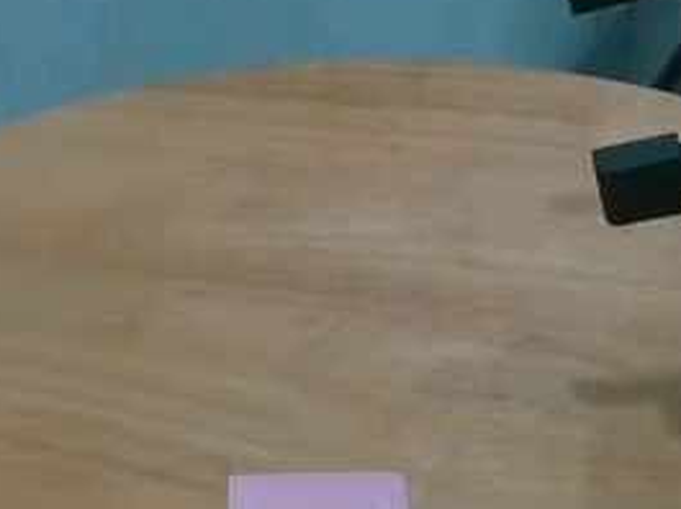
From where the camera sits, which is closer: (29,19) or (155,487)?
(155,487)

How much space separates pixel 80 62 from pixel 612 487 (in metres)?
0.391

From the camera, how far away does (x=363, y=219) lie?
381mm

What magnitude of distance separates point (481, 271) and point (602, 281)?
40 mm

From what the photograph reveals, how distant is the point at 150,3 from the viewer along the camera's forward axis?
59.5 centimetres

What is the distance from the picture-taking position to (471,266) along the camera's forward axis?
0.358 m

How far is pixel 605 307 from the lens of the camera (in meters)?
0.338

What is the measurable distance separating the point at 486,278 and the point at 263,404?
3.55 inches

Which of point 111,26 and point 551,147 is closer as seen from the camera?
point 551,147

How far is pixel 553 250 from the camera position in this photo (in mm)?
359

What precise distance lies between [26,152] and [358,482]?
0.313m

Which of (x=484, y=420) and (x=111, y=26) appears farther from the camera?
(x=111, y=26)

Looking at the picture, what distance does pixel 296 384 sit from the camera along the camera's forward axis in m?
0.327

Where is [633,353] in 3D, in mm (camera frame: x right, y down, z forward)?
(91, 31, 323)

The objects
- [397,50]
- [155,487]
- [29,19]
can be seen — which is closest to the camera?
[155,487]

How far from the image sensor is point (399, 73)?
0.449 m

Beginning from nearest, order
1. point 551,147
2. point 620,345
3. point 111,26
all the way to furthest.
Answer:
point 620,345, point 551,147, point 111,26

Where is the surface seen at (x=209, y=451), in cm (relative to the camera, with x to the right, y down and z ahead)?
(-4.1, 6.2, 31.1)

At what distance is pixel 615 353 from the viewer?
324mm

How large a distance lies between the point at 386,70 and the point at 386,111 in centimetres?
3.1

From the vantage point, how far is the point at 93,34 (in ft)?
1.850

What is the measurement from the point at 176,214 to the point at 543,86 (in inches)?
6.36

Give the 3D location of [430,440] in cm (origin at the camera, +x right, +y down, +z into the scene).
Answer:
(2.7, 5.6, 30.6)
